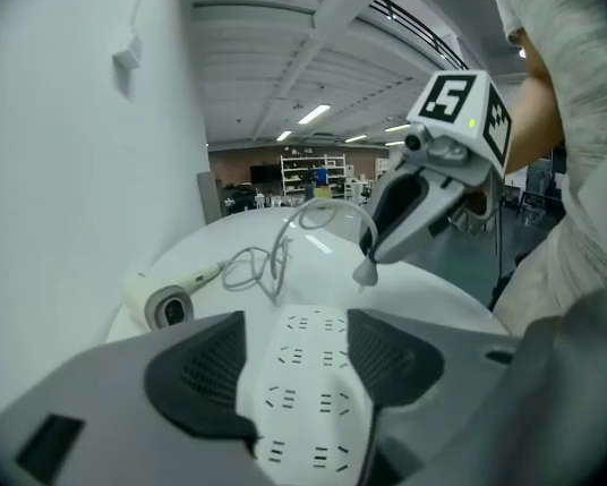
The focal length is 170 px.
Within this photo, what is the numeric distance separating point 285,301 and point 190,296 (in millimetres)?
178

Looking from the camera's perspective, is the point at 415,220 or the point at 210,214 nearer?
the point at 415,220

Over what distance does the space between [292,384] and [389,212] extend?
0.196m

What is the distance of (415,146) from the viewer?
13.7 centimetres

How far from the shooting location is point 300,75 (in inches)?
76.29

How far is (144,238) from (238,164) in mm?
4566

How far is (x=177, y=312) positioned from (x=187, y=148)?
1.128m

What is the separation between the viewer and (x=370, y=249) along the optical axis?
0.514 ft

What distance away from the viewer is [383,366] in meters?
0.068

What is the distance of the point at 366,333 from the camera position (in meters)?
0.082

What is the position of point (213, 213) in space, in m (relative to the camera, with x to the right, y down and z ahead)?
(-0.730, -0.233, 1.270)

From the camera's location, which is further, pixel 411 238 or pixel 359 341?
pixel 411 238

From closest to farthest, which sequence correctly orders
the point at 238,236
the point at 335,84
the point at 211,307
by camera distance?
the point at 211,307
the point at 238,236
the point at 335,84

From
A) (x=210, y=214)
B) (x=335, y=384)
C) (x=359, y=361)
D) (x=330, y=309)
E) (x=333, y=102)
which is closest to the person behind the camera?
(x=359, y=361)

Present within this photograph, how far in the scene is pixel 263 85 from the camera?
2.074 meters

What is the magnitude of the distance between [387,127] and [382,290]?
5.162m

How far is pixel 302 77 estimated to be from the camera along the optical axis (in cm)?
200.5

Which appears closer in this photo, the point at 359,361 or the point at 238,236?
the point at 359,361

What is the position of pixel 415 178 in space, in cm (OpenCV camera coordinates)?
(11.4, -6.4, 15.0)

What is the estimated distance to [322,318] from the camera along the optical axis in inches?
7.86

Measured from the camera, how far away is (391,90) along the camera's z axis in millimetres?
2255

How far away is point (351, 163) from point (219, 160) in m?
3.740

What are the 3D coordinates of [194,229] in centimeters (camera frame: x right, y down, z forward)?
(-63.7, -7.3, 89.0)
